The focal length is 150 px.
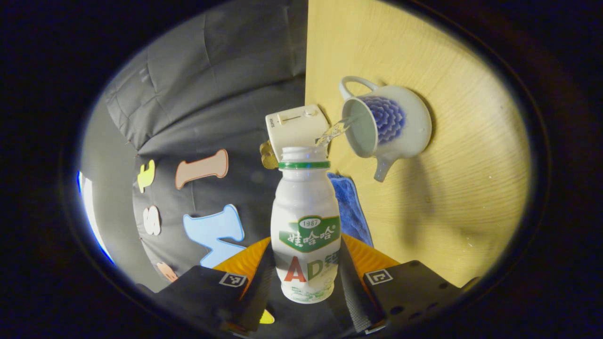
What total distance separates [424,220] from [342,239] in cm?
12.0

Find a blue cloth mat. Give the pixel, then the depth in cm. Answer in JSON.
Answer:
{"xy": [348, 207], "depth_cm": 35.8}

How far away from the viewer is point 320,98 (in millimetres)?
379

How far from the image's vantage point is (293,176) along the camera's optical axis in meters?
0.104

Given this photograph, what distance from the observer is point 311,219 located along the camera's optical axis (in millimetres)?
96

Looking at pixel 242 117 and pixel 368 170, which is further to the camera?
pixel 242 117

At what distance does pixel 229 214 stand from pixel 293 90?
2.108 ft

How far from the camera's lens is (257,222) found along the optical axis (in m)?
0.512

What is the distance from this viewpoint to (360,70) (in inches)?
6.78

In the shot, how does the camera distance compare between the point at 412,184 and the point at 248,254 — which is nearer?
the point at 248,254

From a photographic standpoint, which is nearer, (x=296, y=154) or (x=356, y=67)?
(x=296, y=154)

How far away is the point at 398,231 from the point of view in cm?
19.5

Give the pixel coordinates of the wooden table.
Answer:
[447,198]

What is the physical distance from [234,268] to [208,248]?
1.910 feet

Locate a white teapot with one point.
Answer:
(388,125)

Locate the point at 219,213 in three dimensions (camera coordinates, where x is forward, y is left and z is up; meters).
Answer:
(0.520, 0.329, -0.188)

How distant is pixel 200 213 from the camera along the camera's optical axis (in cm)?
51.8

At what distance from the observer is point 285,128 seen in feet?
1.242

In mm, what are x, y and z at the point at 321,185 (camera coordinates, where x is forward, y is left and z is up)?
(107, -14, -11)

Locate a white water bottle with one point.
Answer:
(305,221)

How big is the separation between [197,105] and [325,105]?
0.585 metres
